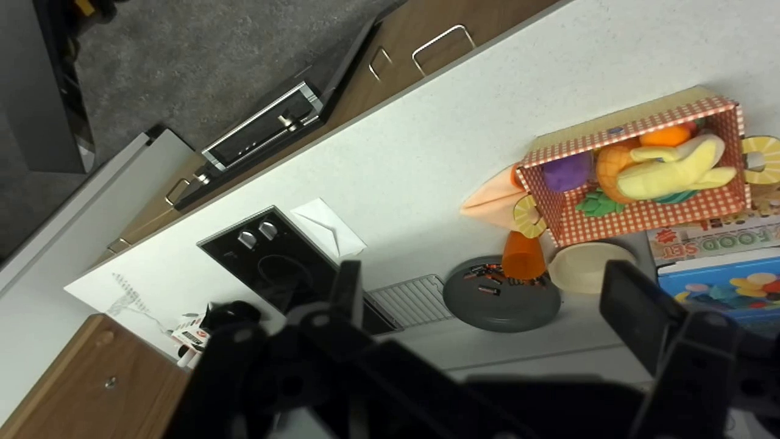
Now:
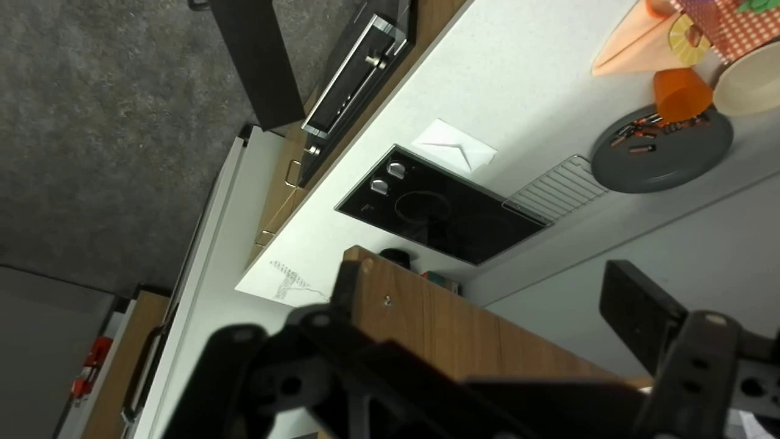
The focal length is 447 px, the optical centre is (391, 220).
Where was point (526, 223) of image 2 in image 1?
[379, 321]
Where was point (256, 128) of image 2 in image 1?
[167, 131]
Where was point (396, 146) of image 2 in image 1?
[274, 208]
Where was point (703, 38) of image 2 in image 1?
[542, 219]
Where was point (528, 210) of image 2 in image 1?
[383, 309]
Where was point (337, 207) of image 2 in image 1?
[200, 244]
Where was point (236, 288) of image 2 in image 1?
[66, 288]
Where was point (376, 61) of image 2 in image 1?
[288, 123]
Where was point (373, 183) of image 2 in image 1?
[242, 233]
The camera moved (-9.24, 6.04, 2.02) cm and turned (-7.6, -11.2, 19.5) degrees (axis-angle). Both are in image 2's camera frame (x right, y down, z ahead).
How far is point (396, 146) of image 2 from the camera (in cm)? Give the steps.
Match in image 1: (274, 208)
Lens distortion: small
With the camera's turn undone = (274, 208) rotated by (7.6, 11.2, -19.5) degrees = (355, 175)
Disparity in x = 355 − 396 = -41 px
Pixels from centre = 355 − 391 = -36 px
Depth = (focal length × move right − pixels from centre × move ahead) / disparity = (447 × (-9.24) − (-36) × 2.02) / (-41) = (-4130.28 − (-72.72)) / (-41) = -4057.56 / (-41) = 99.0 cm
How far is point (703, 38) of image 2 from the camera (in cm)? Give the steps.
Match in image 1: (542, 219)
Lens distortion: small
With the camera's turn undone = (542, 219) rotated by (7.6, 11.2, -19.5) degrees = (629, 85)
Disparity in x = 629 − 703 = -74 px
Pixels from centre = 629 − 391 = 238 px
Depth = (focal length × move right − pixels from centre × move ahead) / disparity = (447 × (-9.24) − 238 × 2.02) / (-74) = (-4130.28 − 480.76) / (-74) = -4611.04 / (-74) = 62.3 cm
